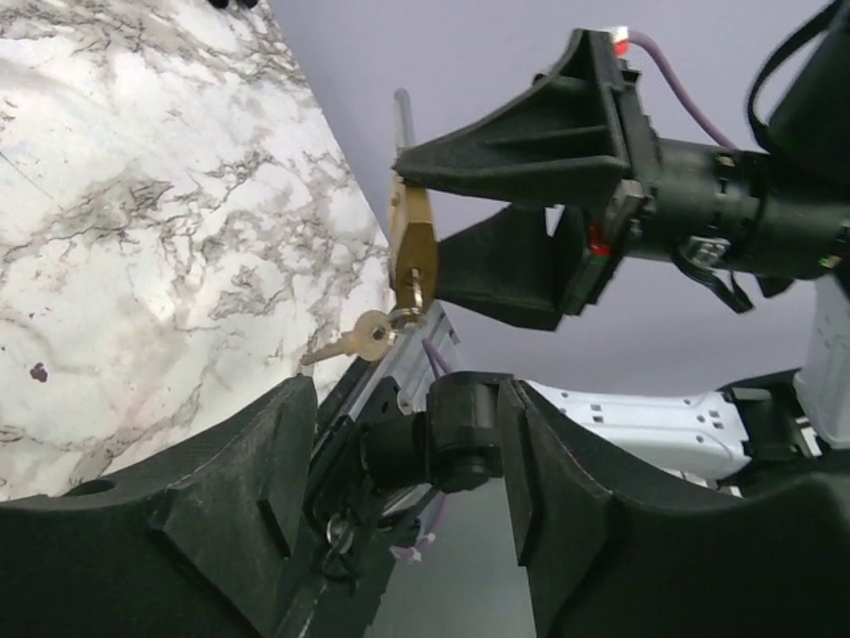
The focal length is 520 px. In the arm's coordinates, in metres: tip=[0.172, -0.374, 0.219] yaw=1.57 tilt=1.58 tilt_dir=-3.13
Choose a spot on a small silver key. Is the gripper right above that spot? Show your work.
Small silver key: at (369, 339)
Spot straight below the gripper: (11, 523)
Error right in the image ~ 0.013 m
Error up in the image ~ 0.039 m
Image right, in the arm's axes = (cos(yaw), sin(yaw)) = (cos(1.57), sin(1.57)) = (0.001, 1.000)
Image up, in the arm's axes = (-sin(yaw), cos(yaw)) = (-1.000, 0.001)
Move = error right * image right + error up * image up = 0.013 * (0.001, 1.000) + 0.039 * (-1.000, 0.001) = (-0.039, 0.013) m
Target = tip + move = (0.172, -0.374) + (-0.039, 0.013) = (0.133, -0.361) m
Length of the move = sqrt((-0.039)**2 + 0.013**2) = 0.041 m
Lined up (within 0.02 m)? 0.041 >= 0.02, so no
